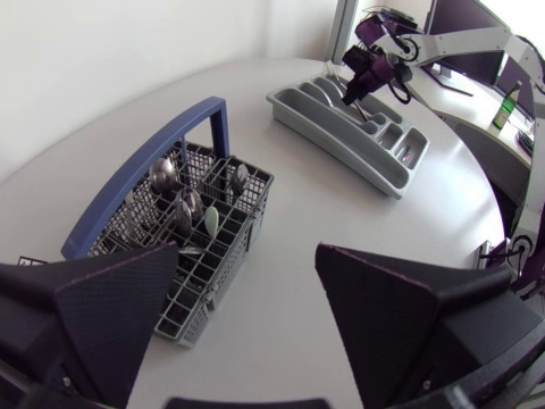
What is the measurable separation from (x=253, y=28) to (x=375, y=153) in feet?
2.063

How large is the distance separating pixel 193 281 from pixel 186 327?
0.147 ft

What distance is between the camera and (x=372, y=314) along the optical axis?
0.242ft

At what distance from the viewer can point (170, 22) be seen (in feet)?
1.675

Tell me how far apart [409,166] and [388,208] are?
146mm

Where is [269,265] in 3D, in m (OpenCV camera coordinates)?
(-0.003, 0.088, 0.367)

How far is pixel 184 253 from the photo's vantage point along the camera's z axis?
229 millimetres

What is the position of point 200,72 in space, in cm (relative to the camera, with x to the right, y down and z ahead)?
(-21.5, -40.5, 69.2)

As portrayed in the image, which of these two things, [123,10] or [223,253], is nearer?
[223,253]

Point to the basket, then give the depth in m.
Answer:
(140, 159), 0.169 m

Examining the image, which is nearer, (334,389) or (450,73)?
(334,389)

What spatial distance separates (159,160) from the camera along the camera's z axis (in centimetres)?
24.6

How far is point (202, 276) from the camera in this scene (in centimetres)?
22.8

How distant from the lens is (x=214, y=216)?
232mm

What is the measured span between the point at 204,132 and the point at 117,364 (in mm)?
513

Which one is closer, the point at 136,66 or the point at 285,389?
the point at 285,389

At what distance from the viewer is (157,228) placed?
245mm

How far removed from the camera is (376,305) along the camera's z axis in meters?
0.073
